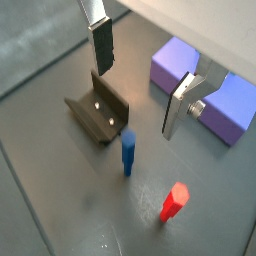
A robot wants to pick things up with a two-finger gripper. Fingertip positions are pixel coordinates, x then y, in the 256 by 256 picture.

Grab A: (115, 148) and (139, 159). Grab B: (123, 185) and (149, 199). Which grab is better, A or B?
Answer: A

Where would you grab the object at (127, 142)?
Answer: [[115, 150], [141, 152]]

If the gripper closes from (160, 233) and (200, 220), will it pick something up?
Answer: No

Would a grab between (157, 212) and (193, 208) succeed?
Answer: Yes

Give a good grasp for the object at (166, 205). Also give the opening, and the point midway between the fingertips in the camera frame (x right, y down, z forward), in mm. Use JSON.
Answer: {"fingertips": [[162, 187], [185, 219]], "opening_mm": 43, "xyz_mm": [69, 80, 220]}

